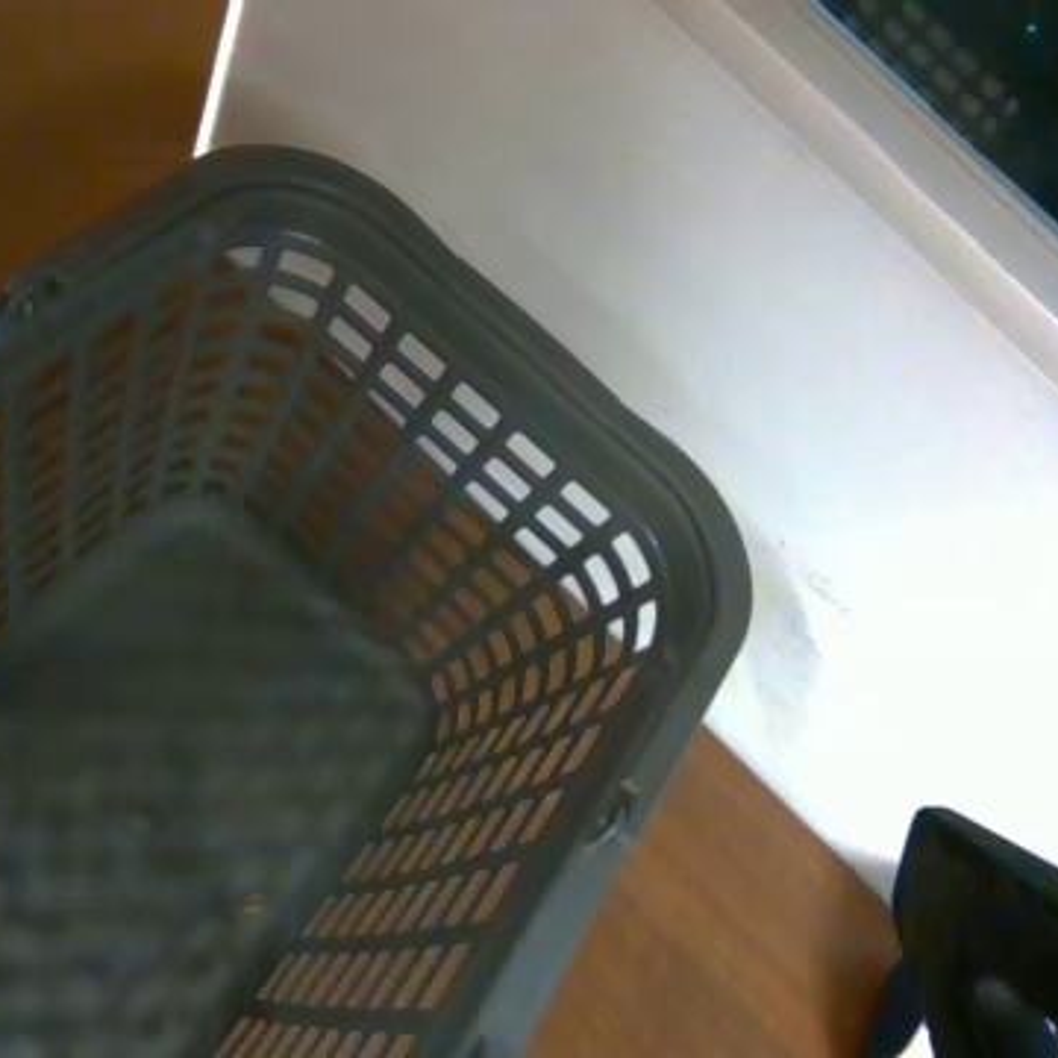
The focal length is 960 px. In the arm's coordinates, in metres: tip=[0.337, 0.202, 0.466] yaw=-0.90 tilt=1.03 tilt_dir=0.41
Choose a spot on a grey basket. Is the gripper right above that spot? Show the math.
Grey basket: at (251, 357)
Going straight down, the gripper lands at: (53, 1028)
Offset right in the image ≈ 0.028 m
Offset up in the image ≈ 0.315 m
Image right, in the arm's axes = (cos(yaw), sin(yaw)) = (cos(-0.90), sin(-0.90)) = (0.622, -0.783)
Image up, in the arm's axes = (-sin(yaw), cos(yaw)) = (0.783, 0.622)
Move = offset right × image right + offset up × image up = 0.028 × (0.622, -0.783) + 0.315 × (0.783, 0.622) = (0.264, 0.174) m
Goal = tip + move = (0.337, 0.202) + (0.264, 0.174) = (0.601, 0.376) m
Length of the move = √(0.264² + 0.174²) = 0.316 m
Lined up (within 0.02 m)? 0.316 ≥ 0.02, so no
